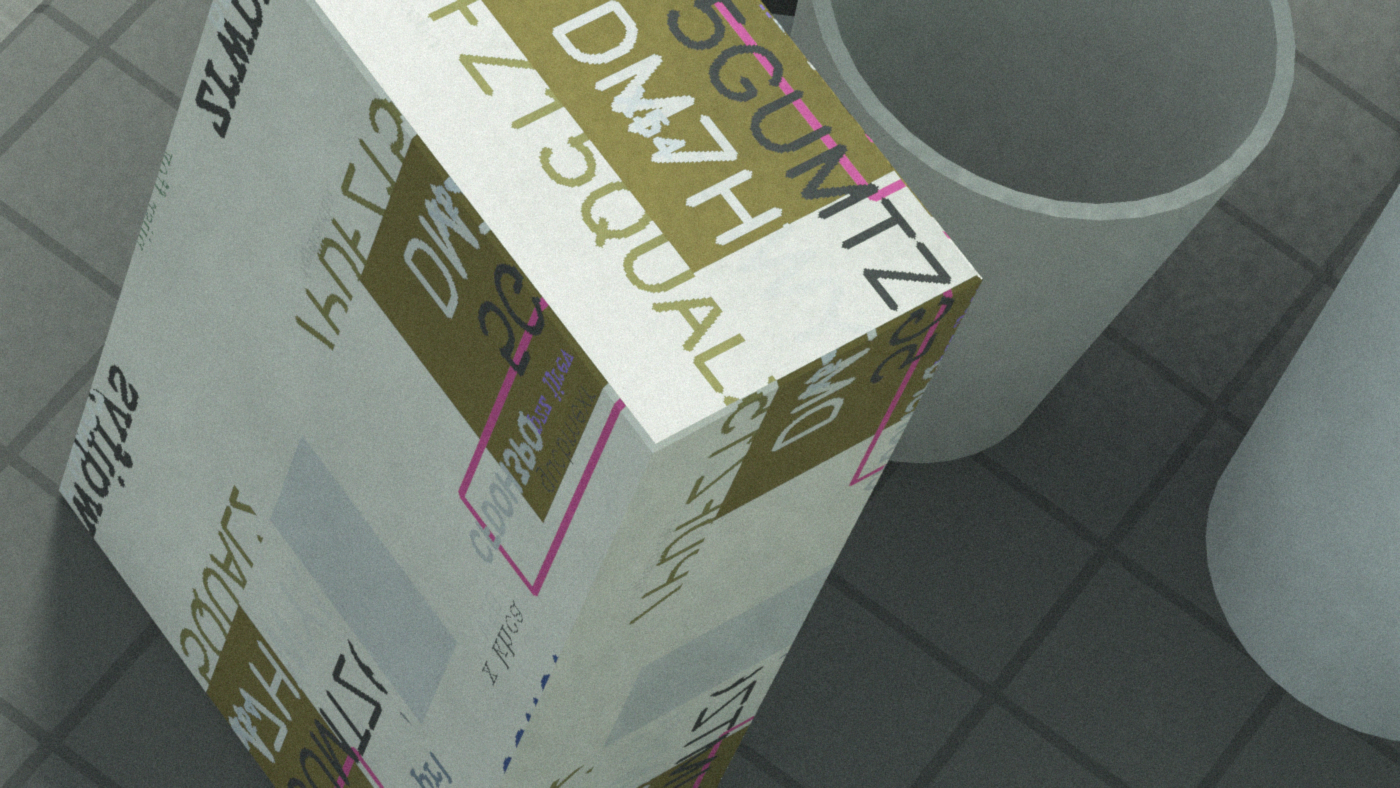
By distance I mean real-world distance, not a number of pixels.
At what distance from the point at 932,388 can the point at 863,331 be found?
161 mm

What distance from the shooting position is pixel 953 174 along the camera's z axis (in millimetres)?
971

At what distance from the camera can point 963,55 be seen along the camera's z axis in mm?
1054

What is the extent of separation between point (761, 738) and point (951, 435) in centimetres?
6.4

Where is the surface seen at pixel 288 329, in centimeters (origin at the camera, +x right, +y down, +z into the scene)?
(-6.0, -0.9, 92.3)

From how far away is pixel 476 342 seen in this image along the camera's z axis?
87.8cm

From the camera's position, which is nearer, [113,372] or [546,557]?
[546,557]

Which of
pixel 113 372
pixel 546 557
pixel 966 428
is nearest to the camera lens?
pixel 546 557

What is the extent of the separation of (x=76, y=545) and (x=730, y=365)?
18.2cm

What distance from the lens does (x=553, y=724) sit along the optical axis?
0.922m

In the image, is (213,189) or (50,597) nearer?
(213,189)

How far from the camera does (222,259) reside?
930 mm

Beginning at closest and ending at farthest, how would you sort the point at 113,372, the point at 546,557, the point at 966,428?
the point at 546,557 → the point at 113,372 → the point at 966,428

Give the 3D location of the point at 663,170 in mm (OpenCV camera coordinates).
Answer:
(-5, -31, 875)

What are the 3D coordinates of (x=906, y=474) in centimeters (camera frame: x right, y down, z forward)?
(3.4, 1.3, 105.4)

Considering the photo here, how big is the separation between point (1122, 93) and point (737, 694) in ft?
0.449

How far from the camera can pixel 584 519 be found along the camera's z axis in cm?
87.4

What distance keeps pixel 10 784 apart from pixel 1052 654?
17.6cm

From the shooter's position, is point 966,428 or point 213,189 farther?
point 966,428

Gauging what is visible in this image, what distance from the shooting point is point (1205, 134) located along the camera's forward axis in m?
1.020

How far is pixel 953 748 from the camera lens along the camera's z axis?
1028 millimetres

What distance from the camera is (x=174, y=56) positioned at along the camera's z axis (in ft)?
3.484

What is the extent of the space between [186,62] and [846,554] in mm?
139
